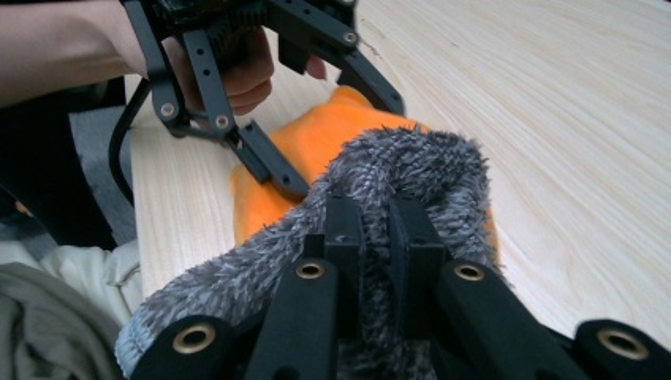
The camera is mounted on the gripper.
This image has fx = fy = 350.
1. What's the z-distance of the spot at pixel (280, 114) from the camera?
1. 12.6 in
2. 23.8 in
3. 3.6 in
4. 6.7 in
1
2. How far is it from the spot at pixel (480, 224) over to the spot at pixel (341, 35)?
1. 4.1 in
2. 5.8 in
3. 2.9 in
1
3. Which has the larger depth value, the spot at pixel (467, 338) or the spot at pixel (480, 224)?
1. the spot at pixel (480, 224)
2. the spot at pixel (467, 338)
1
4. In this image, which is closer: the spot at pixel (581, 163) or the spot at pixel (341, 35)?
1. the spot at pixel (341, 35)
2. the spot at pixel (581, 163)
1
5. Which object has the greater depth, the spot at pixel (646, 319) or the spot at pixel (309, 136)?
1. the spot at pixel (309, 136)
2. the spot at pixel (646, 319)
2
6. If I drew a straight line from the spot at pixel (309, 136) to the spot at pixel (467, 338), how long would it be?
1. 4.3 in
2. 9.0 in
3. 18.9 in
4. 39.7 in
1
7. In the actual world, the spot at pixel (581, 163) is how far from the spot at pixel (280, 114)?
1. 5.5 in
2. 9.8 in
2
